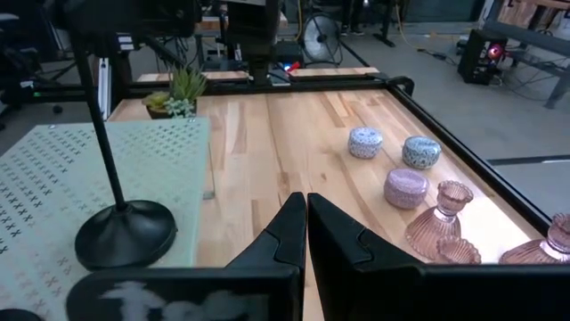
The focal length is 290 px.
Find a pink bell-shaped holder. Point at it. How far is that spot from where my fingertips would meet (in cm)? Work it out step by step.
Where the fingertips would meet: at (311, 207), depth: about 10.9 cm
Pink bell-shaped holder: at (436, 224), depth: about 36.9 cm
Ahead = object depth - fingertip depth = 36.9 - 10.9 = 26.0 cm
Right of the fingertips: about 18.6 cm
Down from the fingertips: about 6.6 cm
Total distance = sqrt(ahead^2 + right^2 + down^2) = sqrt(26.0^2 + 18.6^2 + 6.6^2) = 32.6 cm
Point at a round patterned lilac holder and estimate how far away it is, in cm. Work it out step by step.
Position in the image: (365, 139)
Opposite edges: (348, 143), (381, 143)
Size in pixels = 381 - 348 = 33 px
Actual size: about 5.9 cm
Distance = focal length * actual size / size in pixels = 290 * 5.9 / 33 = 51.8 cm
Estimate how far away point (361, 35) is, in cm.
467.1
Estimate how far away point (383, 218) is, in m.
0.430
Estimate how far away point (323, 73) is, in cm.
88.8
